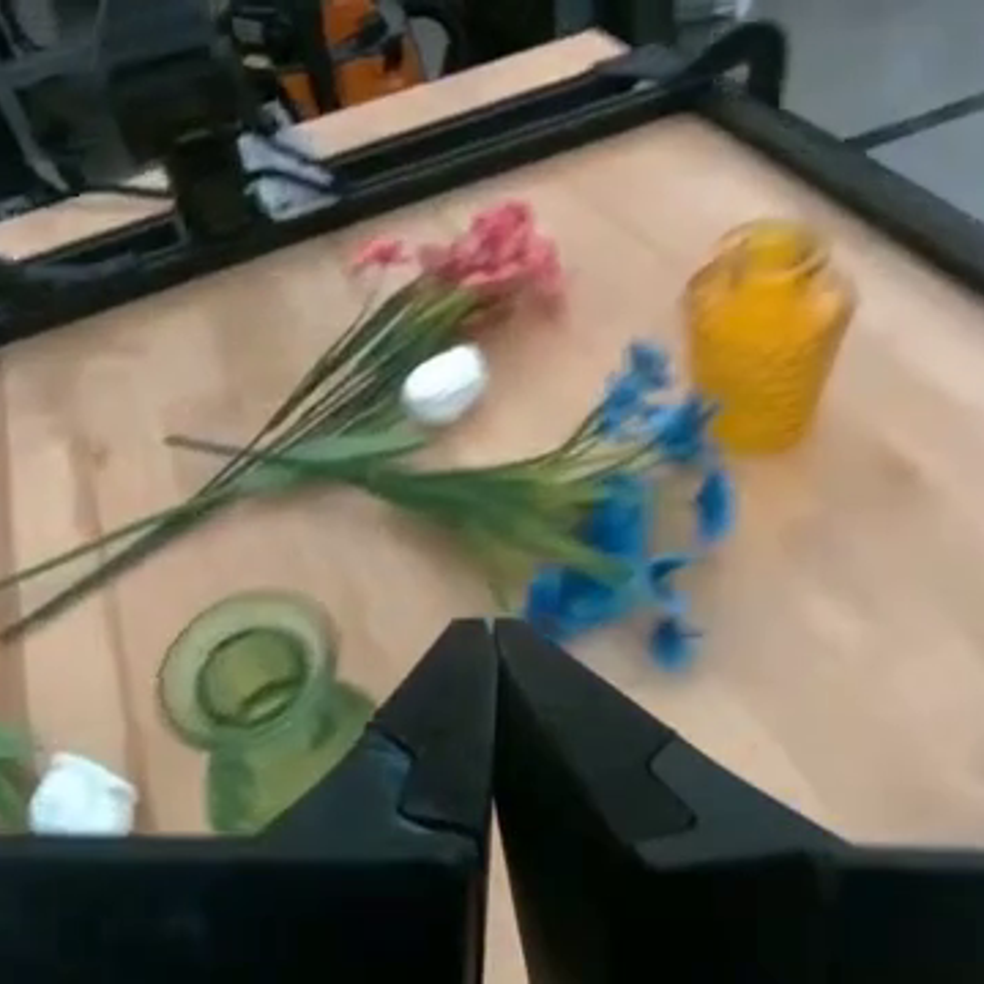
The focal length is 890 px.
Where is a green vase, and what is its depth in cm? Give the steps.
Location: (258, 701)
Opposite edges: (188, 742), (334, 667)
Span in pixels = √((334 - 188)² + (742 - 667)²) = 164 px
True span ≈ 4.2 cm
Distance from the camera = focal length × true span / span in pixels = 890 × 4.2 / 164 = 22.8 cm
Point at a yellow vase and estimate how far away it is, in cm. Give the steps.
Location: (769, 299)
Opposite edges: (719, 440), (797, 224)
Span in pixels = √((797 - 719)² + (440 - 224)²) = 230 px
True span ≈ 10.5 cm
Distance from the camera = focal length × true span / span in pixels = 890 × 10.5 / 230 = 40.6 cm
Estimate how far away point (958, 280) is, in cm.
49.4
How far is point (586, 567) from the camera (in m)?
0.376
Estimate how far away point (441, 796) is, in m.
0.062
